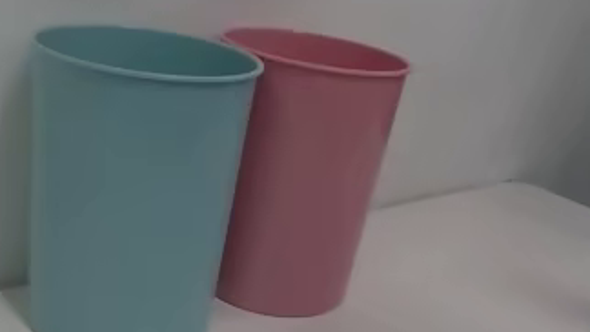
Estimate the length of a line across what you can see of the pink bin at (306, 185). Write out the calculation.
Physical size ≈ 26.1 cm
Edge pixels: (310, 317), (316, 36)
Size in pixels = √((316 − 310)² + (317 − 36)²) = 281 px
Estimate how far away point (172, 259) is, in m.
0.506
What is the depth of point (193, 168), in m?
0.479
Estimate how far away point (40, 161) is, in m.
0.494
